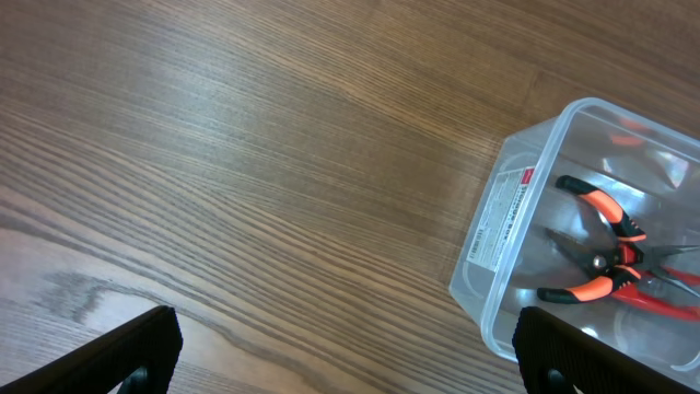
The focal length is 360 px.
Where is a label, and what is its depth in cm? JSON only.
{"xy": [511, 184], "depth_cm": 26.7}
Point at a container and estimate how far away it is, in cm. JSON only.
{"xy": [652, 175], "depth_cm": 34.5}
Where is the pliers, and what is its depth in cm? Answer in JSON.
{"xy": [616, 266], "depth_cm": 32.1}
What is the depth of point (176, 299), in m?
0.310
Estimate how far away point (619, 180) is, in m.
0.342
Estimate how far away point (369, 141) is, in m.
0.320
